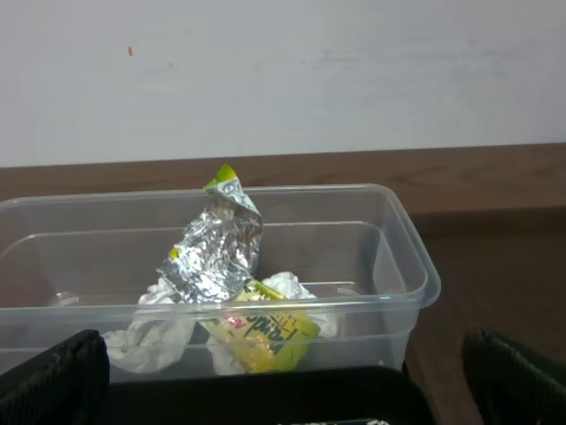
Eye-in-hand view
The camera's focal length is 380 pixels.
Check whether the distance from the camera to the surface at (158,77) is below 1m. yes
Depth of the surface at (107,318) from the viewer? roughly 0.200m
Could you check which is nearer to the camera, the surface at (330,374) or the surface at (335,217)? the surface at (330,374)
